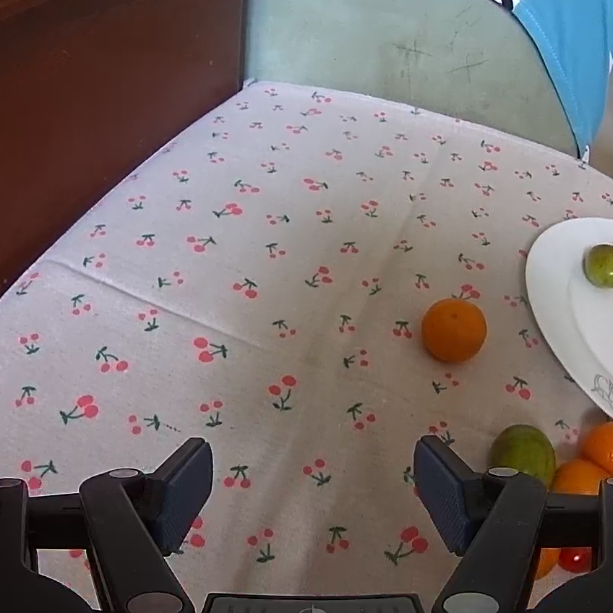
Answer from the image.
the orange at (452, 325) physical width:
0.03 m
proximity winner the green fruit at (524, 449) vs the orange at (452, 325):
the green fruit
